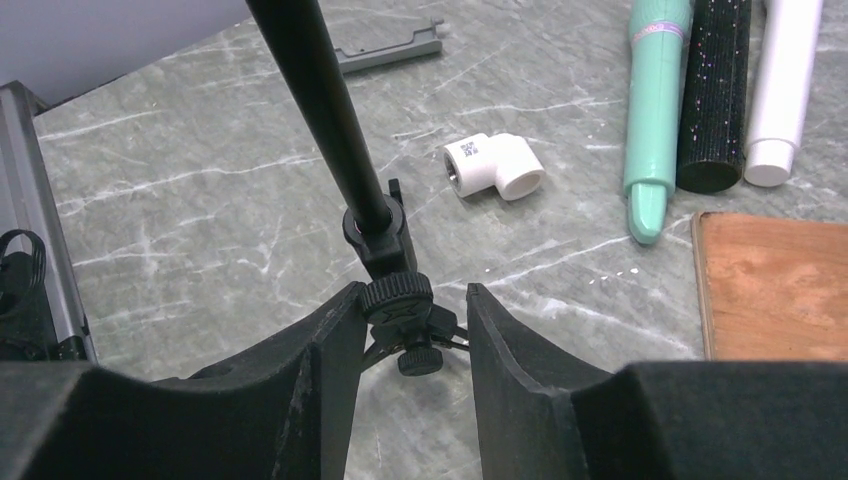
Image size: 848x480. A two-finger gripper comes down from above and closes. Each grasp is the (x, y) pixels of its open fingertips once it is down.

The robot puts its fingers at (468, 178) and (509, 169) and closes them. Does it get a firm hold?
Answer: No

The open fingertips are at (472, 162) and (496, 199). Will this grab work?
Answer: No

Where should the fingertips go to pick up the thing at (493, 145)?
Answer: [[501, 224], [538, 145]]

